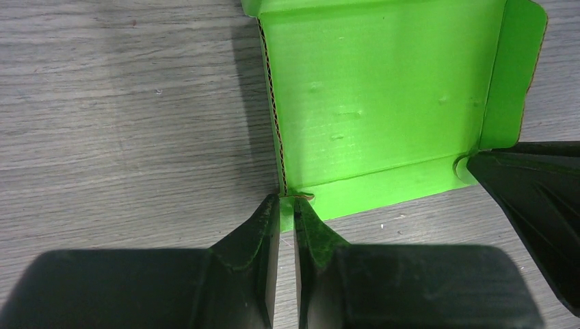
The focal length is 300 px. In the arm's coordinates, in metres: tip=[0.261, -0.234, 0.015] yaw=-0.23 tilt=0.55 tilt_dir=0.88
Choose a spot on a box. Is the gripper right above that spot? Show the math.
Box: at (399, 75)
Spot straight below the gripper: (284, 201)
Gap right in the picture ≈ 0.055 m
Gap up in the picture ≈ 0.060 m
Picture right, in the arm's axes = (cos(yaw), sin(yaw)) = (cos(-0.23), sin(-0.23)) = (0.974, -0.228)
Picture up, in the arm's axes = (-sin(yaw), cos(yaw)) = (0.228, 0.974)
Move = gap right × picture right + gap up × picture up = 0.055 × (0.974, -0.228) + 0.060 × (0.228, 0.974) = (0.067, 0.046) m
New position = tip + move = (0.261, -0.234) + (0.067, 0.046) = (0.328, -0.188) m
Distance to move = √(0.067² + 0.046²) = 0.081 m
Lined up (within 0.02 m)? 0.081 ≥ 0.02, so no
